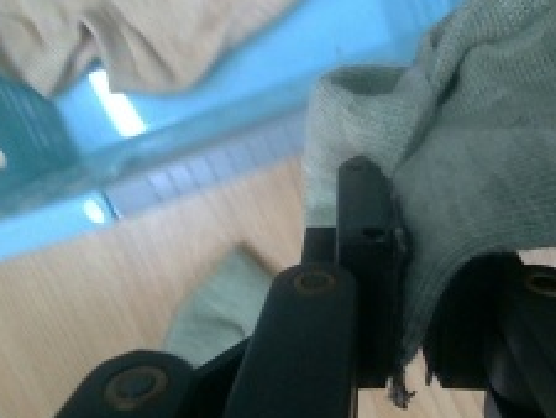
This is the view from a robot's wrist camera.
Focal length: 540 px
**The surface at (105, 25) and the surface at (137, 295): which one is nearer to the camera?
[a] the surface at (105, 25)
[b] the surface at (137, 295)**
[a]

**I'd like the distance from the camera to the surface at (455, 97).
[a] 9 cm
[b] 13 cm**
[a]

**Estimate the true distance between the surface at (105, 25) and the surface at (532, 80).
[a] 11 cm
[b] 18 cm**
[b]

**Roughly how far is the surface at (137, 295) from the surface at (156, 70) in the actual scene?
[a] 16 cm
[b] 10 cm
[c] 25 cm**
[b]

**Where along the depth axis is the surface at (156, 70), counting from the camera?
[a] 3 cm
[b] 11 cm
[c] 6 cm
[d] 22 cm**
[d]

